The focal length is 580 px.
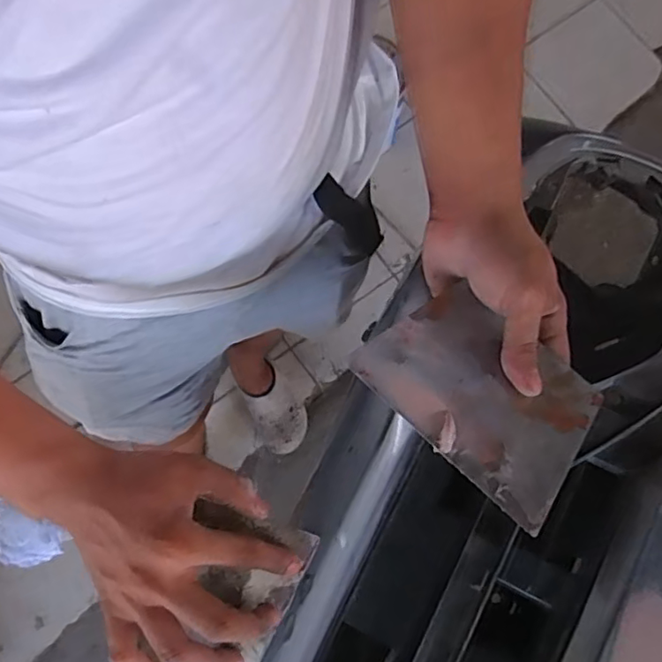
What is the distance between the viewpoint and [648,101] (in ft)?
5.543

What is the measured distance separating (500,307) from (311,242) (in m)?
0.189

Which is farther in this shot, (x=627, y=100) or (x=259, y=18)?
(x=627, y=100)

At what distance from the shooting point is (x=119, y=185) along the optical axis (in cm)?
29.5

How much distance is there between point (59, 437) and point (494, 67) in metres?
0.331

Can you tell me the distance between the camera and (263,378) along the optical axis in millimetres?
1269

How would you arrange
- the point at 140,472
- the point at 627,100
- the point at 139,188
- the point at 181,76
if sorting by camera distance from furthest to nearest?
the point at 627,100, the point at 140,472, the point at 139,188, the point at 181,76

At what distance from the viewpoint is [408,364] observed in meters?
0.349

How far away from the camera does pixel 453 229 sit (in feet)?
1.172

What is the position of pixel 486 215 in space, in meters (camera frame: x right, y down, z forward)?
(0.089, -0.064, 0.343)

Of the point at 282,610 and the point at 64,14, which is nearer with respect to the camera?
the point at 64,14

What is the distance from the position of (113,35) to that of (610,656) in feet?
1.439

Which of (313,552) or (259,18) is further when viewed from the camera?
(313,552)

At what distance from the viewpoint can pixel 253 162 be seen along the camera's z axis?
1.053 feet

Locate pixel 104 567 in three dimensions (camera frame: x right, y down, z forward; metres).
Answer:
(-0.136, 0.143, 0.335)

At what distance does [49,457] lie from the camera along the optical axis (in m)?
0.334

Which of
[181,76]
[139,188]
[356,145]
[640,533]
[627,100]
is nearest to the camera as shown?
[181,76]

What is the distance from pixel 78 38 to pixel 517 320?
0.253 meters

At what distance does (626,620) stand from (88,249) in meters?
0.407

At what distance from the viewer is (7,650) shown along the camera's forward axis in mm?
1172

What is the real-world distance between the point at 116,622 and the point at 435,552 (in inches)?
8.76

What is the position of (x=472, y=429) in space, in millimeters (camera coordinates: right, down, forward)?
(83, 59, 339)

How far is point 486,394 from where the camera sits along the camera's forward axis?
35.0 centimetres
